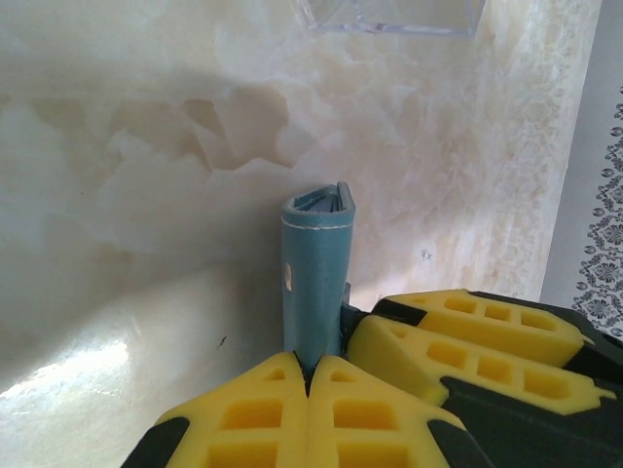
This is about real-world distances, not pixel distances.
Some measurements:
**Question:** What's the length of the vector from the spot at pixel (276, 208) to the spot at pixel (108, 269)? Reply in plain English.
**Answer:** I'd say 60 mm.

**Question:** What's the length of the vector from the spot at pixel (22, 38) to the spot at pixel (517, 416)? Reply in plain English.
**Answer:** I'd say 131 mm.

**Question:** What's the length of the vector from the spot at pixel (355, 285) to the spot at pixel (510, 444)? Reply in plain English.
**Answer:** I'd say 110 mm.

**Question:** Give me the depth of the spot at pixel (276, 208). Reply in plain English.
**Answer:** Its depth is about 139 mm.

